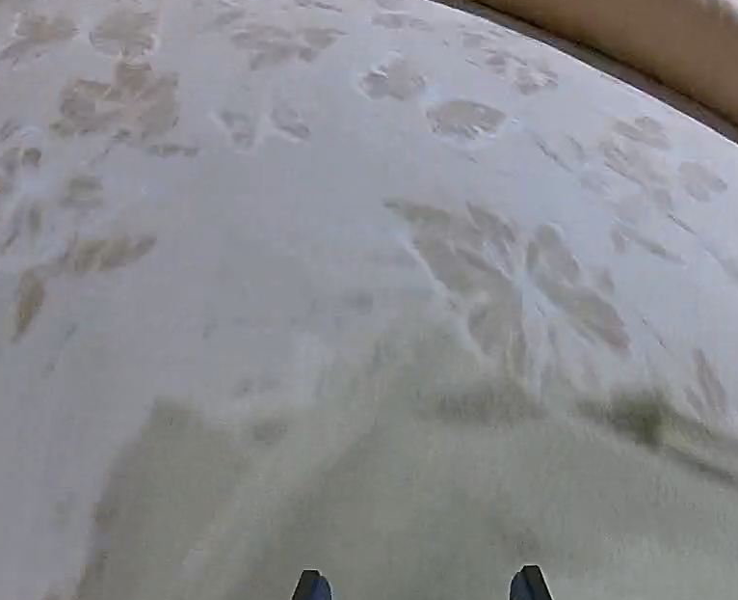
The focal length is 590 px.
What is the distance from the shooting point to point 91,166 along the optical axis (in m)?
0.30

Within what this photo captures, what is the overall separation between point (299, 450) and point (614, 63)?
69.4 centimetres

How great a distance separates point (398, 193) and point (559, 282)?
104 mm

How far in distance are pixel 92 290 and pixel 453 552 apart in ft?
0.62

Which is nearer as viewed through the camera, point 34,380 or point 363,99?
point 34,380

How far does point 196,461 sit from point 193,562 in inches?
1.48

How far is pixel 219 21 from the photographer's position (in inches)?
17.89

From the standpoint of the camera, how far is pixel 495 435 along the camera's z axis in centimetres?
24.3

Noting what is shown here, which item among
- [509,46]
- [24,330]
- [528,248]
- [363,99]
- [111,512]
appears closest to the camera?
[111,512]

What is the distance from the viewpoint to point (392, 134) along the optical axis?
38.3 centimetres

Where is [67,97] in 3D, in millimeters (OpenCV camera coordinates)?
(-195, -142, 339)

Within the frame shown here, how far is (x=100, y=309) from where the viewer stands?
242mm

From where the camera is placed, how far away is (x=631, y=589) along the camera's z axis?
0.678ft

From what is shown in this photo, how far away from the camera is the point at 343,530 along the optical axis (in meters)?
0.20

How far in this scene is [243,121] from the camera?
14.00 inches

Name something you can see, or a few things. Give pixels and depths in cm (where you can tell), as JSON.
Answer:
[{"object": "pale cream garment", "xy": [515, 564]}, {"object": "pale leaf-patterned cover", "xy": [322, 177], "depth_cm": 33.2}]

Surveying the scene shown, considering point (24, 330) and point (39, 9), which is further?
point (39, 9)

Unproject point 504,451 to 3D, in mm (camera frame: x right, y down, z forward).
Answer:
(57, 63, 238)
